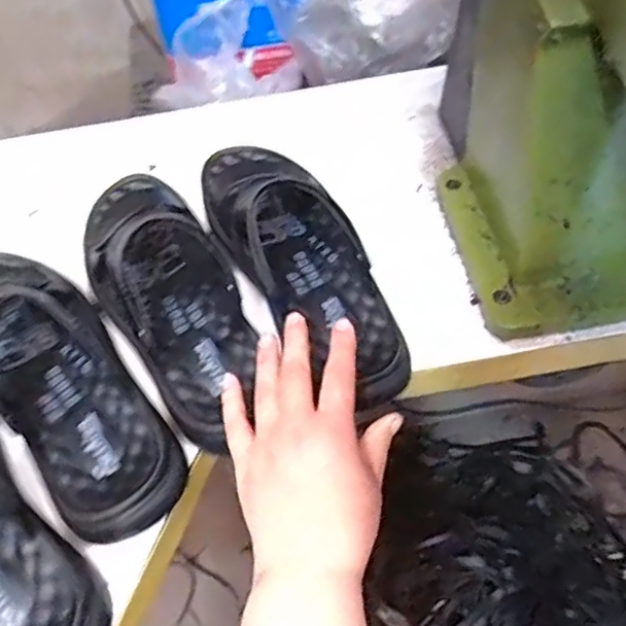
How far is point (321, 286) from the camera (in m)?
0.478
